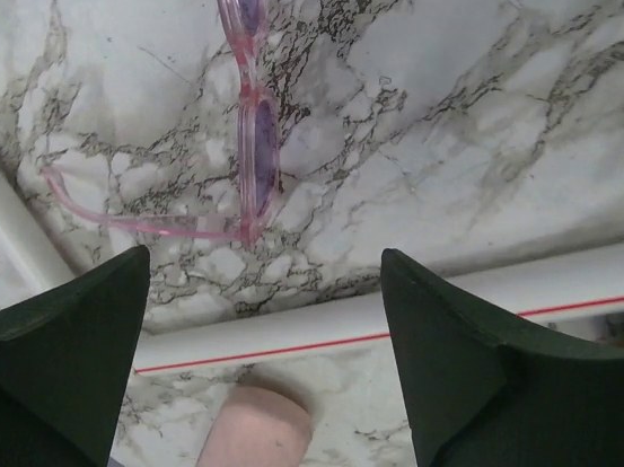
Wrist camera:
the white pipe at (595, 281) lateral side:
right
